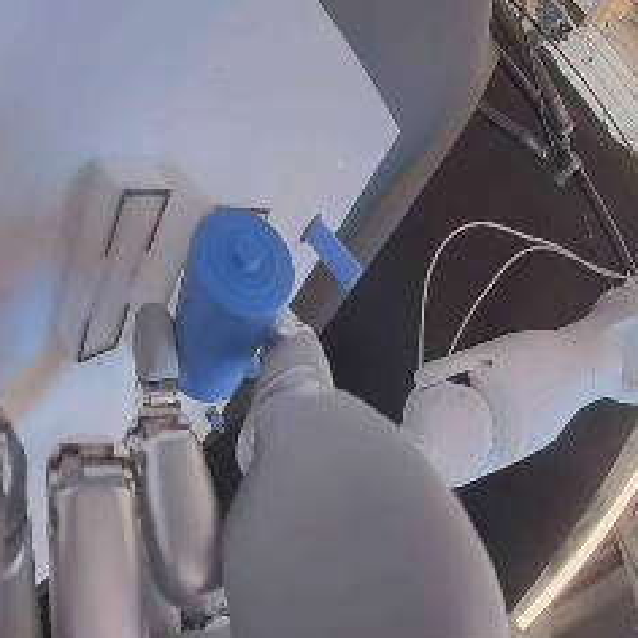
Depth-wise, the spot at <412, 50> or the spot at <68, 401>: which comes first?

spot at <68, 401>

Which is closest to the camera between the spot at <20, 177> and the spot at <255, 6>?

spot at <20, 177>

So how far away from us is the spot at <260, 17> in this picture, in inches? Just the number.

4.1

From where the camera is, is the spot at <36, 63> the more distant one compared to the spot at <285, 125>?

no

